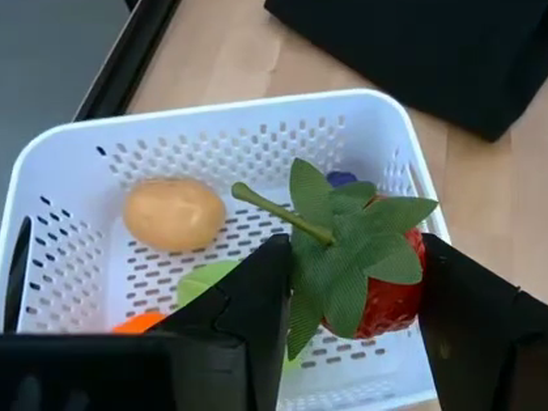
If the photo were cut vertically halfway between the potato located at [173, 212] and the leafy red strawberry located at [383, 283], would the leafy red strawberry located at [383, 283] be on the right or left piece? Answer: Right.
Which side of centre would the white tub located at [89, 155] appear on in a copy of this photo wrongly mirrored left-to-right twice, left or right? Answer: Left.
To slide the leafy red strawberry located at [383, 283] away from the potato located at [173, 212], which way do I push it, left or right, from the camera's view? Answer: Right.
